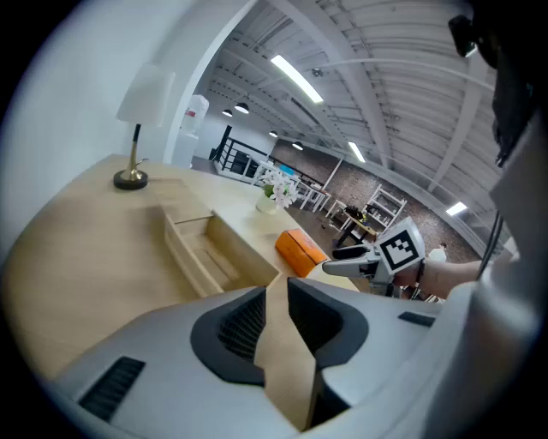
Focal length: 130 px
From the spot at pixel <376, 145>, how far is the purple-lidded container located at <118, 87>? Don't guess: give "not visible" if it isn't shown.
not visible
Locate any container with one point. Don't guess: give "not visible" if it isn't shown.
<205, 248>
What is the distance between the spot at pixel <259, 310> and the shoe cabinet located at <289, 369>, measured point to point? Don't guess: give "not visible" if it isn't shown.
not visible
